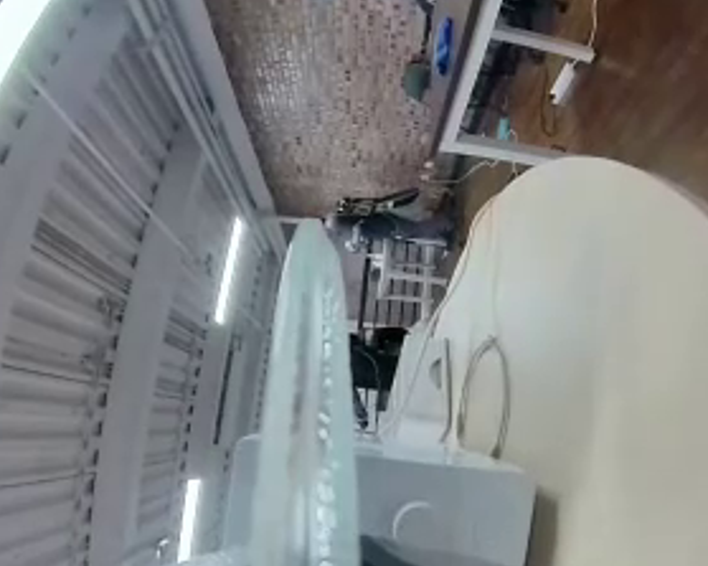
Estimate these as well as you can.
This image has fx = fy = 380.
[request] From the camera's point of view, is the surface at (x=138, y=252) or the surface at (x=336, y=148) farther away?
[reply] the surface at (x=336, y=148)
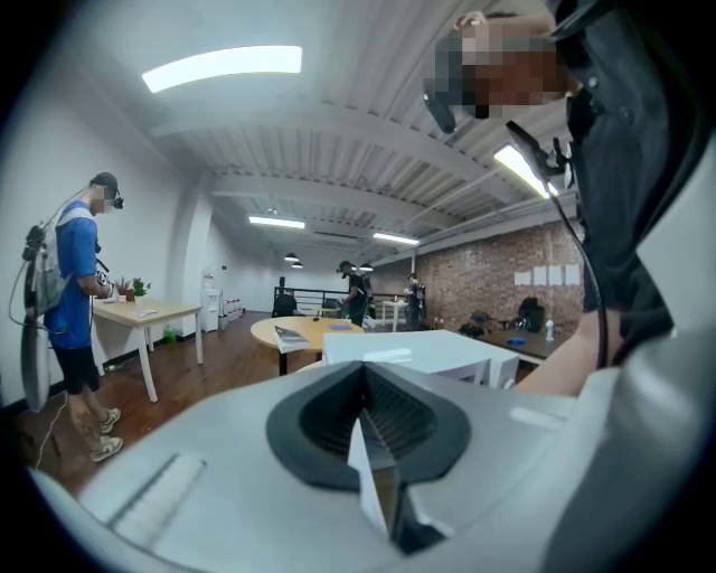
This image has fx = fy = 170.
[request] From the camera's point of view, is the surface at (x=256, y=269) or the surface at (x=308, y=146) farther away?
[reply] the surface at (x=256, y=269)
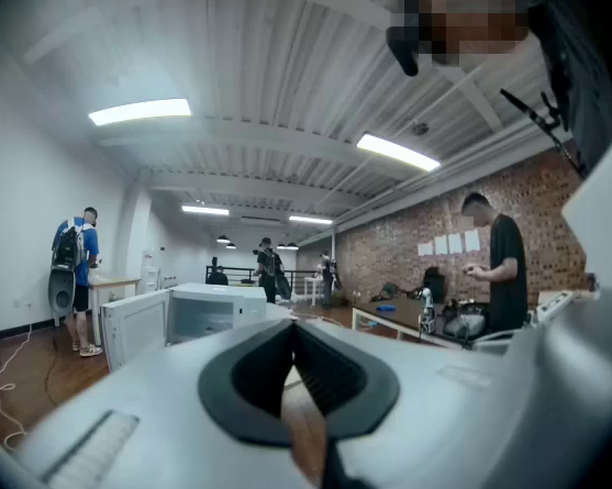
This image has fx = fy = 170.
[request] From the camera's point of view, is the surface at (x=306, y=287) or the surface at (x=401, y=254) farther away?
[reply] the surface at (x=306, y=287)
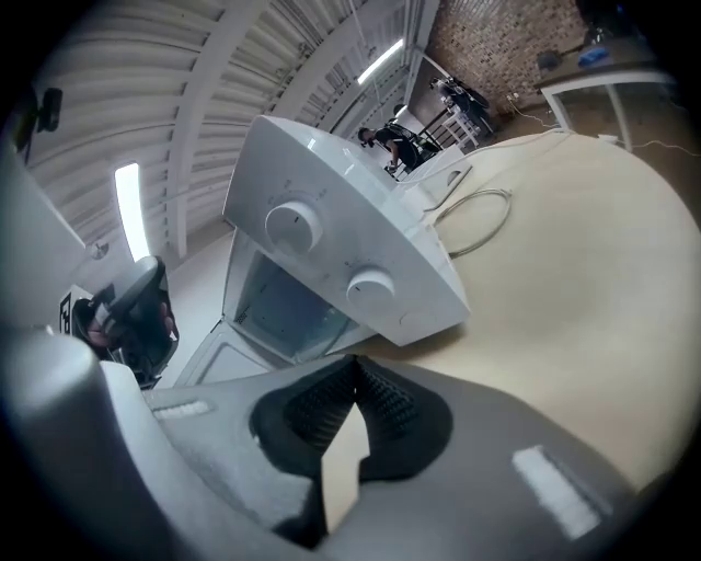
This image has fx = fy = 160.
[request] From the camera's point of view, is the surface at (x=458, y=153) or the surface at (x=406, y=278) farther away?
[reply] the surface at (x=458, y=153)
